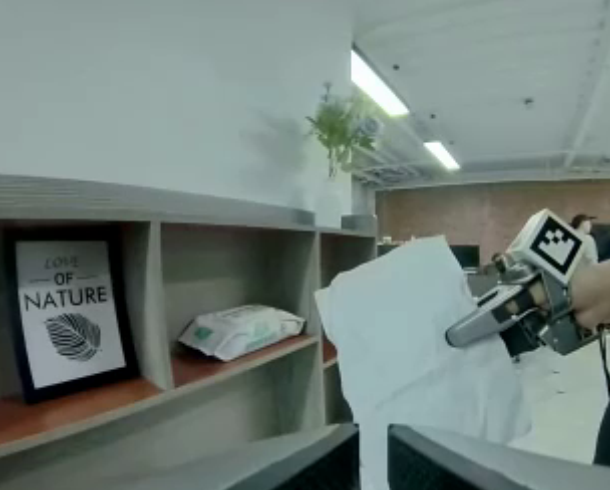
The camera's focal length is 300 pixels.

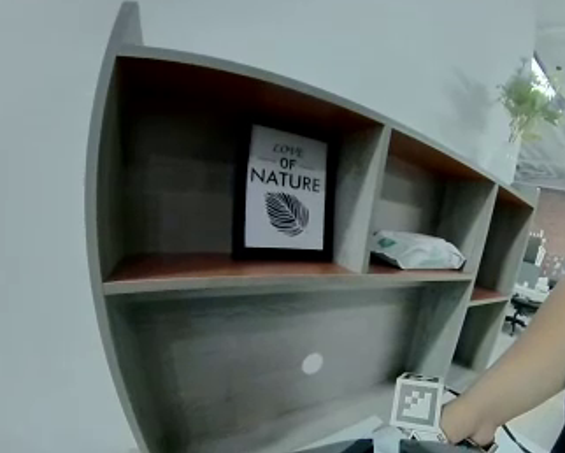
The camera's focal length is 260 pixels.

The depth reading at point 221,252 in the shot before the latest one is 0.59 m.
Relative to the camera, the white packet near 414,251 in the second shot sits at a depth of 0.42 m.
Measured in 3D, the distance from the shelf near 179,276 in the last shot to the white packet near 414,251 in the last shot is 0.36 m.
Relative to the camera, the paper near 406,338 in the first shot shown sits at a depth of 0.34 m.
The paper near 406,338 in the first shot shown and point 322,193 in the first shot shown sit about 0.47 m from each other.
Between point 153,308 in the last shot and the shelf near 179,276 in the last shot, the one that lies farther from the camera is point 153,308 in the last shot.
